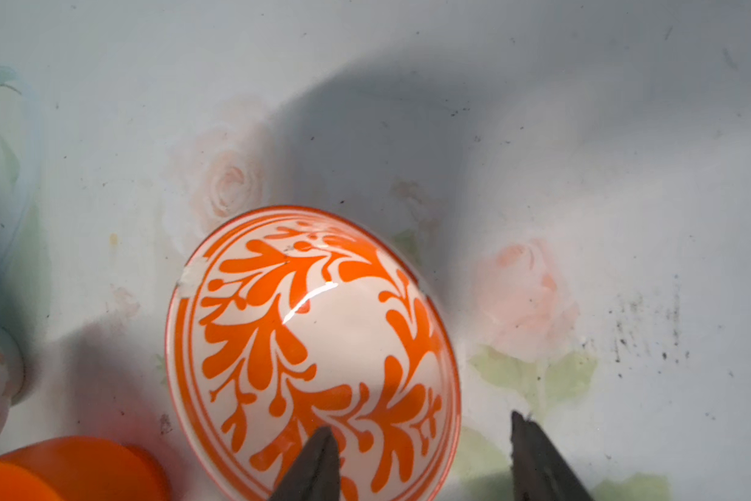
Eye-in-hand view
**How far ahead of the fingertips is the orange-white patterned bowl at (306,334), measured along the gripper's pointing direction?**
approx. 8.5 cm

**Does the orange-white patterned bowl lie left or right of the jaws?**
left

